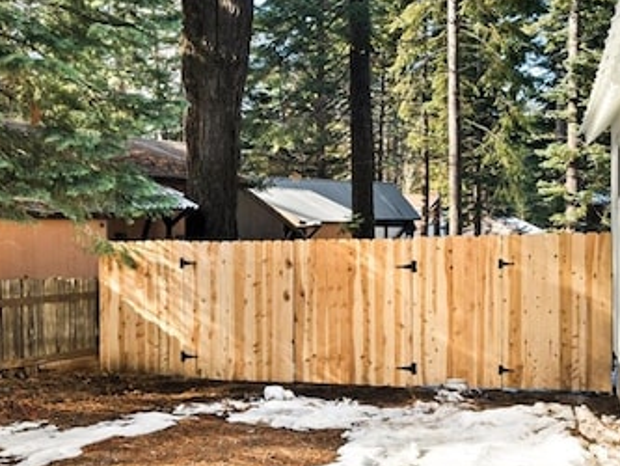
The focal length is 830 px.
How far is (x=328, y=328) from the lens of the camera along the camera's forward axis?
9.37 metres

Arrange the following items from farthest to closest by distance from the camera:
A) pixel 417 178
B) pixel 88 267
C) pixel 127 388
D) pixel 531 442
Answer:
pixel 417 178 → pixel 88 267 → pixel 127 388 → pixel 531 442

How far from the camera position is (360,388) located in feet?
29.9

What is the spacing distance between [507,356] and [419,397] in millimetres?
1048

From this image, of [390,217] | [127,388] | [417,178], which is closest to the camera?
[127,388]

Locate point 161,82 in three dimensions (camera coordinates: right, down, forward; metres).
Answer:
(-1.81, -1.82, 10.06)

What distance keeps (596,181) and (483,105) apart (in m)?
4.20

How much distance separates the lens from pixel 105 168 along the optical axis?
9.66 meters

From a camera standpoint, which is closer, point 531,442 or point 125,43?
point 531,442

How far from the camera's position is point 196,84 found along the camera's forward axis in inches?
463

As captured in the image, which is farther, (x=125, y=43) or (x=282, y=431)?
(x=125, y=43)

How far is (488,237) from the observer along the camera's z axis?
896 cm

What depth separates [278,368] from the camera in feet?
31.2

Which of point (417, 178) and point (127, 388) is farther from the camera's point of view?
point (417, 178)

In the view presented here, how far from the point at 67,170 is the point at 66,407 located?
8.49ft

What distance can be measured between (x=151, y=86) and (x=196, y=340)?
133 inches

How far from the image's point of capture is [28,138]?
9168 millimetres

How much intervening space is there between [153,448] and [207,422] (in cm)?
109

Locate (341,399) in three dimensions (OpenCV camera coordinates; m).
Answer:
(0.31, 1.70, 8.54)

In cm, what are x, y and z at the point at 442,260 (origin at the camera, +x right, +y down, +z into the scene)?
(137, 29, 901)

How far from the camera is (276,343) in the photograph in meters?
9.53

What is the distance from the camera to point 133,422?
24.1 feet

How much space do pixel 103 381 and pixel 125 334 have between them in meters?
0.77
